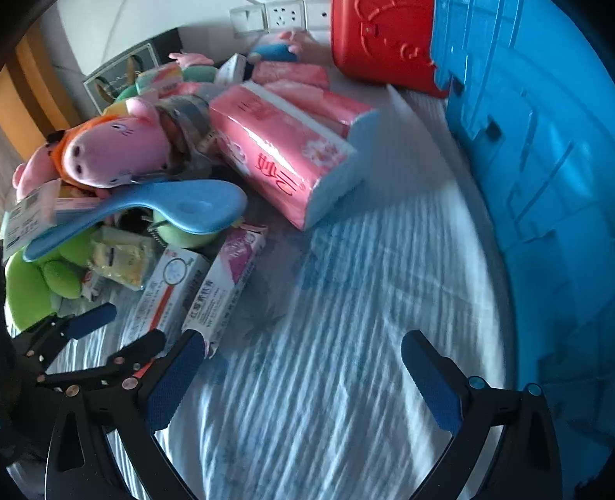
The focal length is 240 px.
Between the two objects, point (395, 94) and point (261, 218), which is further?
point (395, 94)

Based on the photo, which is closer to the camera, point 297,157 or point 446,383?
point 446,383

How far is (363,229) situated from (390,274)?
0.159 ft

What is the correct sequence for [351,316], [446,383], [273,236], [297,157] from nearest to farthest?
[446,383], [297,157], [351,316], [273,236]

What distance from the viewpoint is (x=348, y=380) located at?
0.155 metres

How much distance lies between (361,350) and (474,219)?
18.4cm

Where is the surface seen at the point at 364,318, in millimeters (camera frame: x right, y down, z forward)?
(45, 53, 177)

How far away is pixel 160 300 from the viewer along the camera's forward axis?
169 mm

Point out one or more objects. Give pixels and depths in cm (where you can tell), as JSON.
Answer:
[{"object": "pink tissue pack", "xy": [281, 153], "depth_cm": 14.5}, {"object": "blue plastic crate", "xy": [541, 153]}, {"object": "red case", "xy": [382, 40]}]

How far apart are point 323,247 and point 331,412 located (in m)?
0.136

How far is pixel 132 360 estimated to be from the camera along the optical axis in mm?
94

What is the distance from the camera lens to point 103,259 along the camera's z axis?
18.2cm

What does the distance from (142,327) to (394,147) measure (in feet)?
1.086

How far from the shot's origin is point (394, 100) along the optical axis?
323 mm

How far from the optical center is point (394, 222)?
21.4 centimetres

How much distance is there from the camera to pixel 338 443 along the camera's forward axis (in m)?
0.130

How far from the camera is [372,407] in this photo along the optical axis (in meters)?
0.142

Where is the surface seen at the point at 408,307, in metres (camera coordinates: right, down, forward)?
(0.083, 0.046, 0.179)
